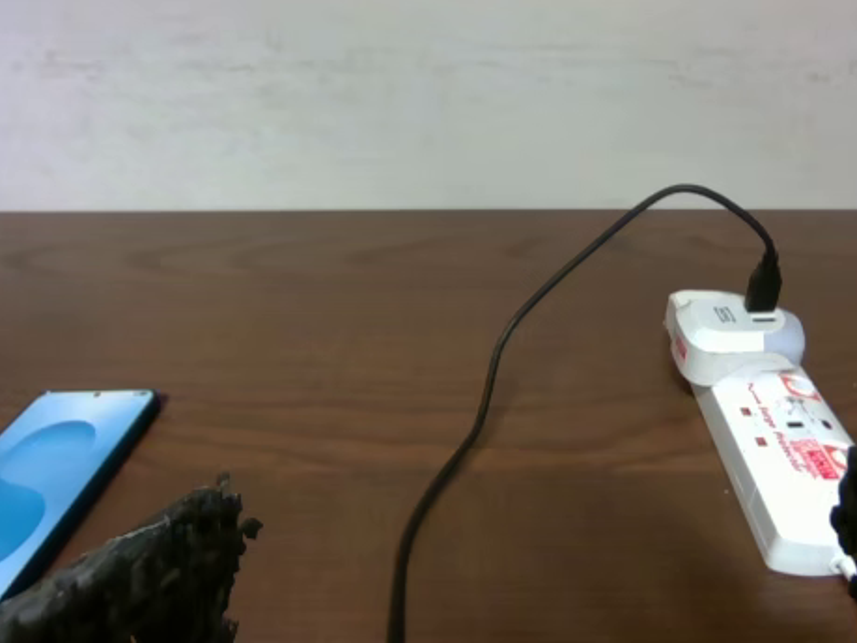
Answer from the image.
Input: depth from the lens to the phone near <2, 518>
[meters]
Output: 0.285
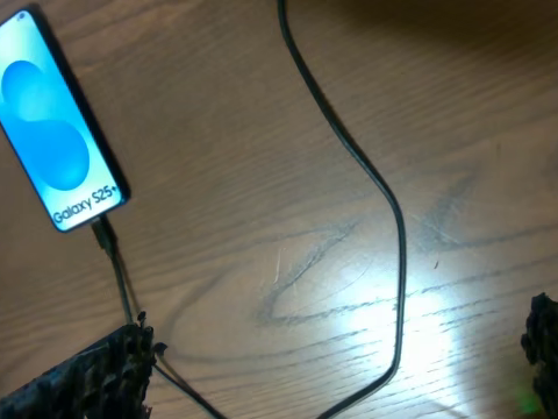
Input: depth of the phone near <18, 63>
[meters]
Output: 0.282
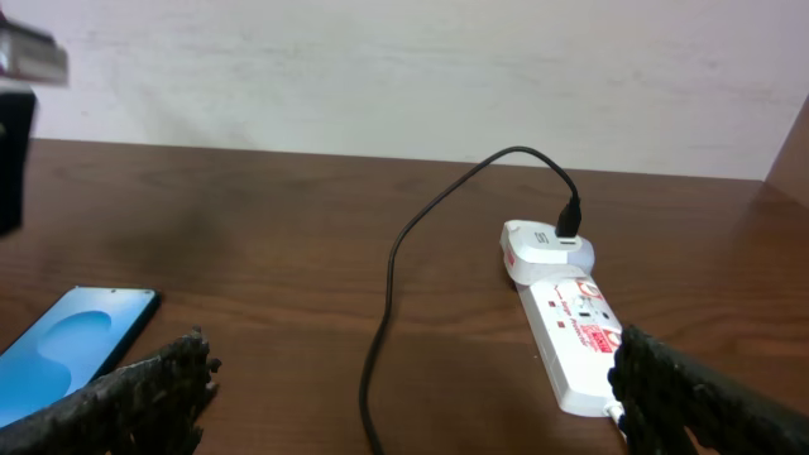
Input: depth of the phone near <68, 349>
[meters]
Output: 0.287
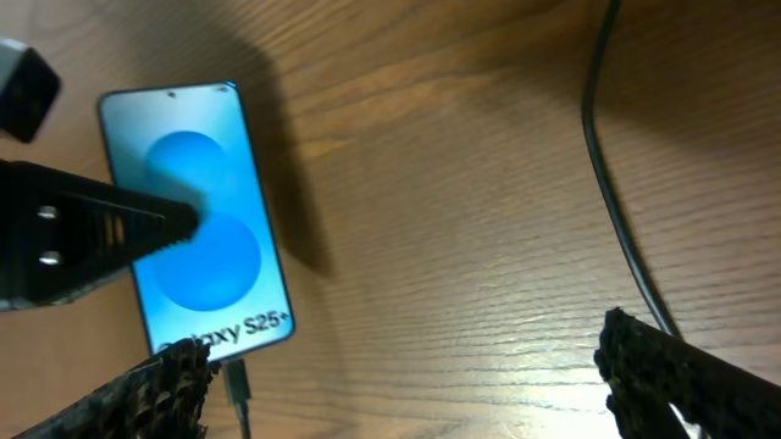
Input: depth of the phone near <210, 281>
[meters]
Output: 0.217
